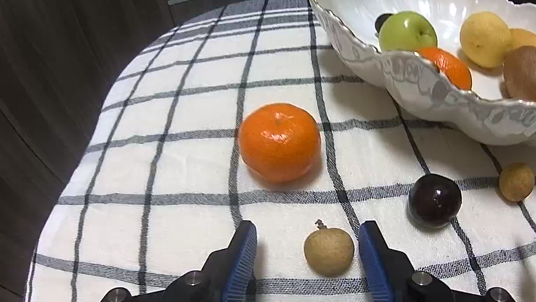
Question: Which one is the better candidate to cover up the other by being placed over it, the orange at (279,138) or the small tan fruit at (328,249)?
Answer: the orange

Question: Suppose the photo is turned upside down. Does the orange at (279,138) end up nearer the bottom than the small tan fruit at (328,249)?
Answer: yes

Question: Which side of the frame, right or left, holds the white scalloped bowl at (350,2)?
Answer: right

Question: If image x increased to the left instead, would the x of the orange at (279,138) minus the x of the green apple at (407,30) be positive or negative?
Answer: positive

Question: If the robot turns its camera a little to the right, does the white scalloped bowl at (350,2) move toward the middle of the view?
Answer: yes

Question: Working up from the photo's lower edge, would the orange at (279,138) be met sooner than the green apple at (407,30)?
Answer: yes

